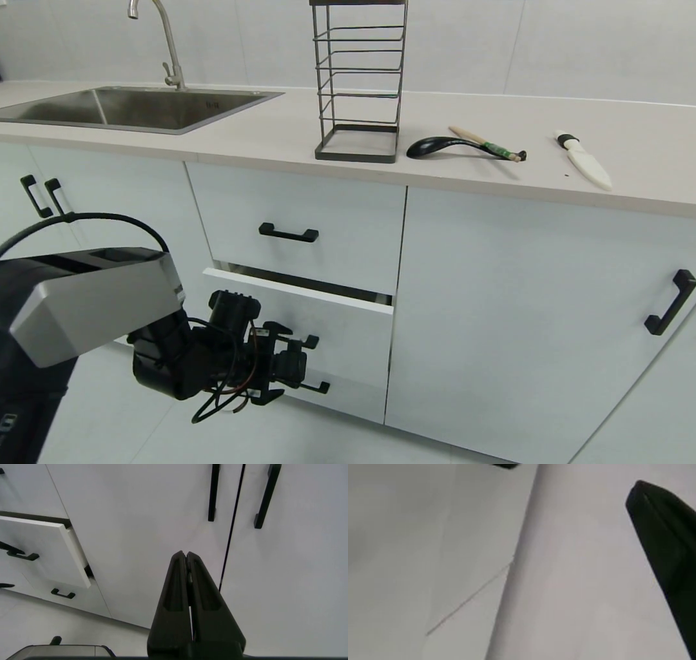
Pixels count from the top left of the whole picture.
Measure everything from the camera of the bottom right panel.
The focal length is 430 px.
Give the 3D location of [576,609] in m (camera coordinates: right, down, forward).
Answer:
(0.062, 0.056, 0.552)

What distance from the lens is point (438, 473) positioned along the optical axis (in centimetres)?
24.3

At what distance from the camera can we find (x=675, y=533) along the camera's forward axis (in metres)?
0.114

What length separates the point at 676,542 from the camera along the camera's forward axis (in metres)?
0.112

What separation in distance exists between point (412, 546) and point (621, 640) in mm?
359

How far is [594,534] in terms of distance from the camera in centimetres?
51.2

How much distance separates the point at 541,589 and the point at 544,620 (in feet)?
0.142

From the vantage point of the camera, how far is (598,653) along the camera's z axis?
56.3 centimetres

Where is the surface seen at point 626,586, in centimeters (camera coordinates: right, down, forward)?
(11.3, 2.6, 52.0)

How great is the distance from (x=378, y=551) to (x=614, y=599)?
0.361 metres

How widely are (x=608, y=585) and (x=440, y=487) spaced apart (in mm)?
319

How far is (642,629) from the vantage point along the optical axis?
0.533 m

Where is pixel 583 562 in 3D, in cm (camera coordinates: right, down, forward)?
(6.8, 0.0, 52.8)

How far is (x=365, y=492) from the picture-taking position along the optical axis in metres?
0.190

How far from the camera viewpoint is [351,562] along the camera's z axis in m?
0.200

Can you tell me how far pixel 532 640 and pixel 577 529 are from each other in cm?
16.6

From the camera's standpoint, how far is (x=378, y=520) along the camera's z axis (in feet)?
0.681

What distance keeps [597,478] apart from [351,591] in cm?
34.0
